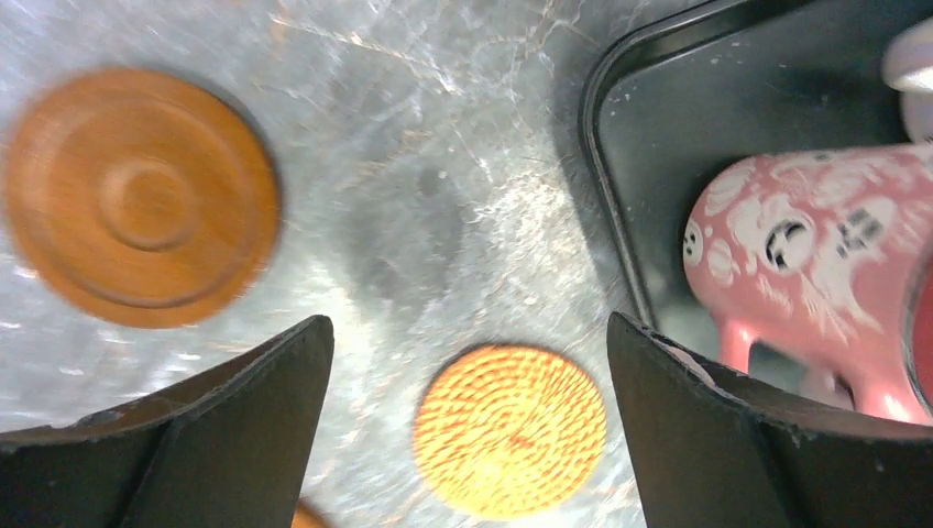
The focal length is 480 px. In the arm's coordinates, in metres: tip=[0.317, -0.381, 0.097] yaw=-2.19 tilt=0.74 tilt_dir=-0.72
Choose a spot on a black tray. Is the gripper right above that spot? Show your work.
Black tray: at (743, 79)
Going straight down, the gripper lands at: (453, 278)
Offset right in the image ≈ 0.139 m
Offset up in the image ≈ 0.094 m
Image right, in the arm's axes = (cos(yaw), sin(yaw)) = (cos(-2.19), sin(-2.19)) = (-0.580, -0.814)
Image up, in the arm's axes = (-sin(yaw), cos(yaw)) = (0.814, -0.580)
Move = offset right · image right + offset up · image up = 0.139 · (-0.580, -0.814) + 0.094 · (0.814, -0.580) = (-0.004, -0.168) m
New position = tip + move = (0.317, -0.381) + (-0.004, -0.168) = (0.313, -0.549) m
Distance to move = √((-0.004)² + (-0.168)²) = 0.168 m
Lined up (within 0.02 m)? 0.168 ≥ 0.02, so no
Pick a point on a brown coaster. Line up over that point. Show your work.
Brown coaster: at (141, 193)
Going straight down, the gripper lands at: (453, 278)
Offset right in the image ≈ -0.134 m
Offset up in the image ≈ 0.042 m
Image right, in the arm's axes = (cos(yaw), sin(yaw)) = (cos(-2.19), sin(-2.19)) = (-0.580, -0.814)
Image up, in the arm's axes = (-sin(yaw), cos(yaw)) = (0.814, -0.580)
Move = offset right · image right + offset up · image up = -0.134 · (-0.580, -0.814) + 0.042 · (0.814, -0.580) = (0.112, 0.085) m
New position = tip + move = (0.317, -0.381) + (0.112, 0.085) = (0.429, -0.296) m
Distance to move = √(0.112² + 0.085²) = 0.141 m
Lined up to begin with (within 0.02 m)? 0.141 ≥ 0.02, so no
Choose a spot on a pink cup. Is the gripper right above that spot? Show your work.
Pink cup: at (808, 233)
Going straight down, the gripper lands at: (453, 278)
Offset right in the image ≈ 0.116 m
Offset up in the image ≈ 0.027 m
Image right, in the arm's axes = (cos(yaw), sin(yaw)) = (cos(-2.19), sin(-2.19)) = (-0.580, -0.814)
Image up, in the arm's axes = (-sin(yaw), cos(yaw)) = (0.814, -0.580)
Move = offset right · image right + offset up · image up = 0.116 · (-0.580, -0.814) + 0.027 · (0.814, -0.580) = (-0.045, -0.110) m
New position = tip + move = (0.317, -0.381) + (-0.045, -0.110) = (0.272, -0.491) m
Distance to move = √((-0.045)² + (-0.110)²) = 0.119 m
Lined up (within 0.02 m)? 0.119 ≥ 0.02, so no
